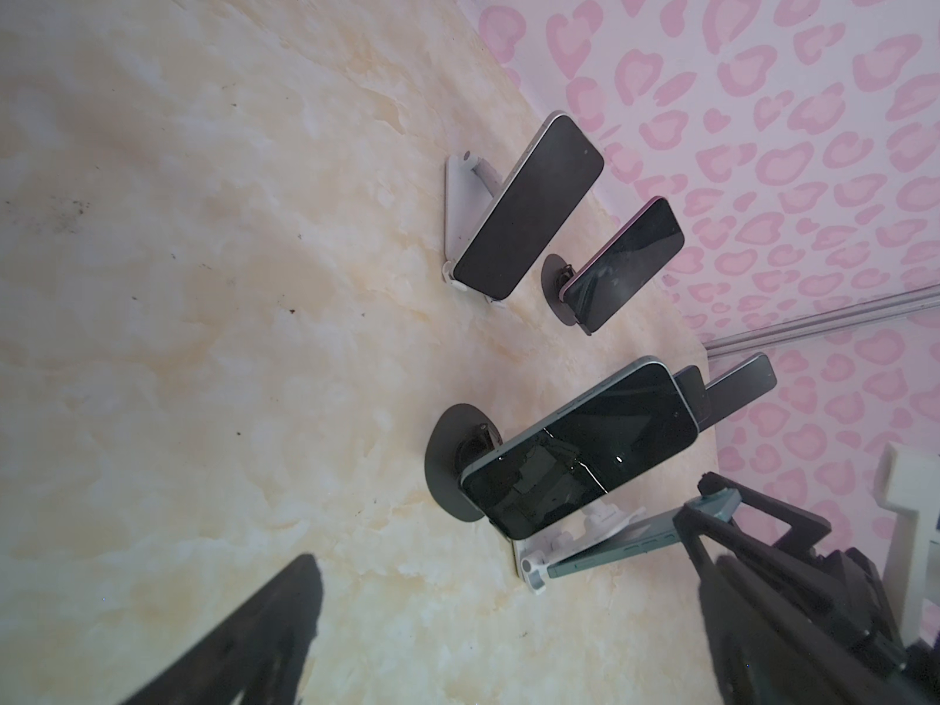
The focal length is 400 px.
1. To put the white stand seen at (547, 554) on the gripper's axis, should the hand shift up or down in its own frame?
down
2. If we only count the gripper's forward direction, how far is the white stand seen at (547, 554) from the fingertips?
6.8 inches
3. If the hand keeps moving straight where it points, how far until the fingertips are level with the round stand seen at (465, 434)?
7.9 inches
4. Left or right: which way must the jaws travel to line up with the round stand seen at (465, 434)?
left
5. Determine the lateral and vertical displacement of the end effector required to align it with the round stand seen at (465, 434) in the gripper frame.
1.4 inches to the left, 4.4 inches down
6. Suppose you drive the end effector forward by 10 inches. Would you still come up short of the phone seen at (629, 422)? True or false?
false
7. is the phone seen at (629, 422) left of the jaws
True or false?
false
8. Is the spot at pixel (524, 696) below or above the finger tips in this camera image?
below
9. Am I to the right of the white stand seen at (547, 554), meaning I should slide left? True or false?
false
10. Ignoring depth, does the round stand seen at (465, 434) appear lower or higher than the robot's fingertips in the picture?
higher
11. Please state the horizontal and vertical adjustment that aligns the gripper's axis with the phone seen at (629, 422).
3.0 inches to the right, 2.2 inches down
